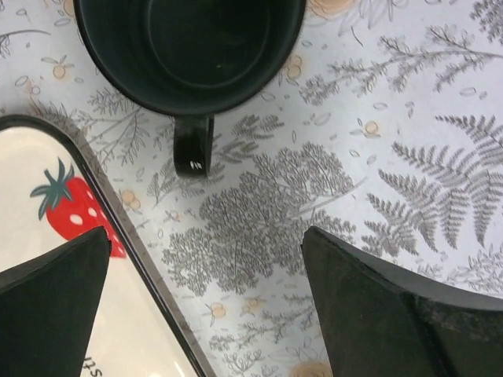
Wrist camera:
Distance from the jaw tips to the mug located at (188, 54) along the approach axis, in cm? 12 cm.
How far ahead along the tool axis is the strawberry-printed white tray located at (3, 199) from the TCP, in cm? 8 cm.
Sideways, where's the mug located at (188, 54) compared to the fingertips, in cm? Left: 1 cm.
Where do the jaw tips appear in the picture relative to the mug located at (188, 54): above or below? Below.
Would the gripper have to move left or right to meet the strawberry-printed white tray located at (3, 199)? Left.
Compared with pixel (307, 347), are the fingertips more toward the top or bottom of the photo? Top.
